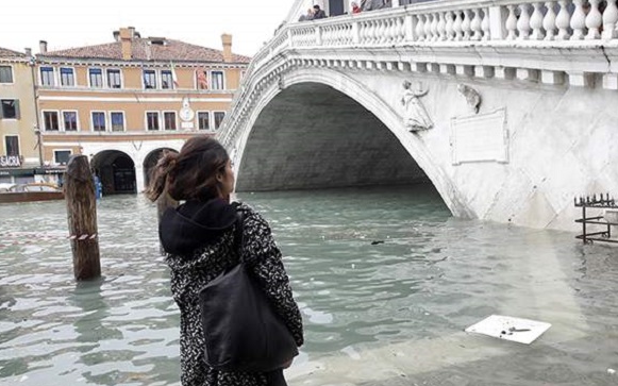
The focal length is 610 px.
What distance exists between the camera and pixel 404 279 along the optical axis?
6.65 metres

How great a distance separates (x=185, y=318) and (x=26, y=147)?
39322 millimetres

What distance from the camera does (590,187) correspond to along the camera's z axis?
27.6 feet

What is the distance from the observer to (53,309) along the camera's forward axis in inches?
244

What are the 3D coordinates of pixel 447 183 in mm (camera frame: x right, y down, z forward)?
(2721, -185, 11919)

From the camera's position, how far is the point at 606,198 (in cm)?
796

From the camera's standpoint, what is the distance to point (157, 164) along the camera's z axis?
8.09ft

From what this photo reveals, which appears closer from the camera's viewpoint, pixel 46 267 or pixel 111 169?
pixel 46 267

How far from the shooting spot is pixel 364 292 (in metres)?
6.14

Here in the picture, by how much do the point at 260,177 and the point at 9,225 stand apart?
1140 cm

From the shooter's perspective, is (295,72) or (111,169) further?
(111,169)

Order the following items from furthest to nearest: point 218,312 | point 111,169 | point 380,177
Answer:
point 111,169 → point 380,177 → point 218,312

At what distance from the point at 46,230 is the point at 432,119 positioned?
971cm

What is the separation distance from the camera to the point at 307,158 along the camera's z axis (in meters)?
26.1

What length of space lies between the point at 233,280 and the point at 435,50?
9.70m

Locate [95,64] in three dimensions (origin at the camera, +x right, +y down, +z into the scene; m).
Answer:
(-13.11, -7.89, 39.07)

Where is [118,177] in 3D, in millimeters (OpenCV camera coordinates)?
(-12636, -1024, 41801)

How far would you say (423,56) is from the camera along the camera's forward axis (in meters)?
11.4

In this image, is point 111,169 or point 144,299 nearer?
point 144,299

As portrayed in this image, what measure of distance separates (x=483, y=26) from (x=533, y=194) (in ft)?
9.19

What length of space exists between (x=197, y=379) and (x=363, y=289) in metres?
4.12

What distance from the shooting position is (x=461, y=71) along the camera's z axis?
34.5ft

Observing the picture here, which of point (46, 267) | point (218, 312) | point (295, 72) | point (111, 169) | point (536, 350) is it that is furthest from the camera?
point (111, 169)
